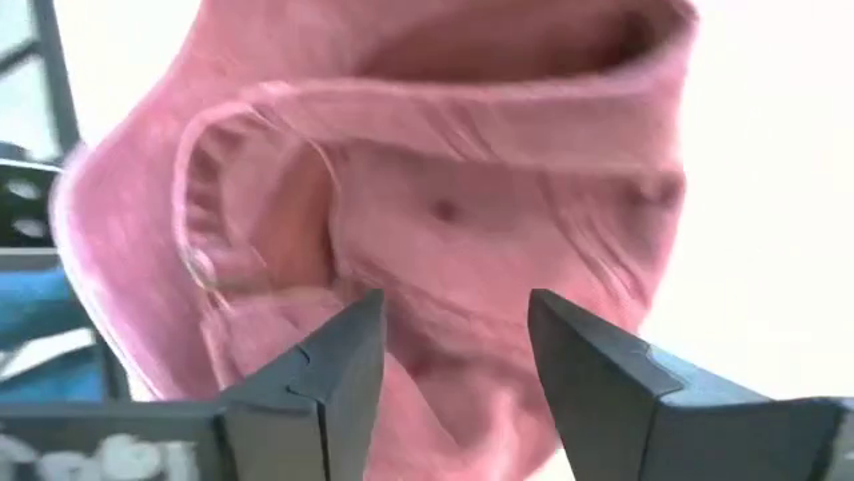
**Question:** Am I, at my fingertips, closer than 2 centimetres to the hat located at [427, 201]?
**Answer:** No.

